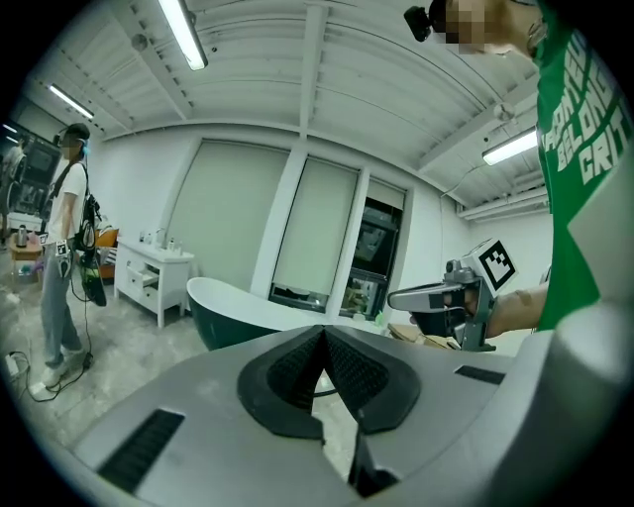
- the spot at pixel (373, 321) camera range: 2.07 m
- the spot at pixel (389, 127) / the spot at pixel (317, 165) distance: 1.07 m
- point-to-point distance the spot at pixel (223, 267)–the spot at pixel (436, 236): 3.09 m
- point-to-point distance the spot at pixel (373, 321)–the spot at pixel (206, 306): 2.11 m
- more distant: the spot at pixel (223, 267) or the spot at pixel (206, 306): the spot at pixel (223, 267)
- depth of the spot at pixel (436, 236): 1.94 m
